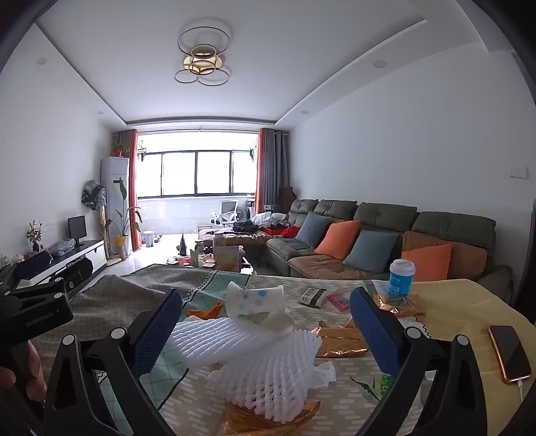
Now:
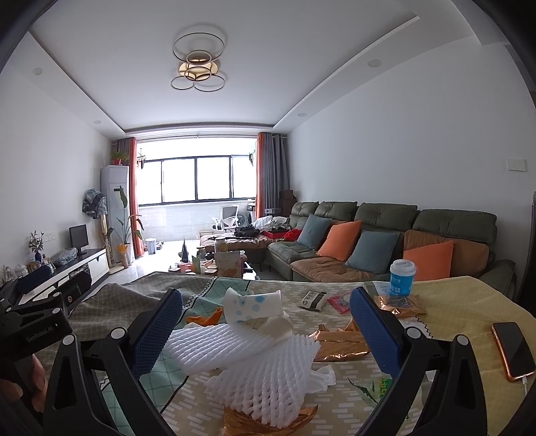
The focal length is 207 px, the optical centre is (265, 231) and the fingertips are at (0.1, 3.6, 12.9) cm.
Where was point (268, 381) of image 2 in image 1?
[271, 376]
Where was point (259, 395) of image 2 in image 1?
[262, 389]
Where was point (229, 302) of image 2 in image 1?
[232, 296]
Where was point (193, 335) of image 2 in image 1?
[194, 328]
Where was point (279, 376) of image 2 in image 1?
[282, 371]
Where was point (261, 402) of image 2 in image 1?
[264, 397]
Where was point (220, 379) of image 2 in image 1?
[222, 373]
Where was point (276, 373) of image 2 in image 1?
[279, 368]
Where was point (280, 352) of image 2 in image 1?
[283, 347]
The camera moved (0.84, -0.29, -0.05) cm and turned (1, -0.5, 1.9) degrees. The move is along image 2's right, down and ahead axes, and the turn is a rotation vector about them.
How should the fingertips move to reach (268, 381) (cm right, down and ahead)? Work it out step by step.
Same point in image 1: (271, 376)
Lens distortion: too large to triangulate
Estimated depth: about 14.6 cm
Right of the camera: about 0.3 cm
Down from the camera: about 13.2 cm
Offset = (right, down, depth) - fingertips = (0.3, 13.2, 14.6) - (0.1, 3.6, 12.9) = (0.2, 9.6, 1.7) cm
Between the fingers? no
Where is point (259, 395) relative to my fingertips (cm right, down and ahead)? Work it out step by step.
Same point in image 1: (262, 389)
Lens distortion: too large to triangulate
Estimated depth: about 13.5 cm
Right of the camera: about -0.5 cm
Down from the camera: about 14.0 cm
Offset = (right, down, depth) - fingertips = (-0.5, 14.0, 13.5) - (0.1, 3.6, 12.9) = (-0.6, 10.4, 0.6) cm
Between the fingers? no
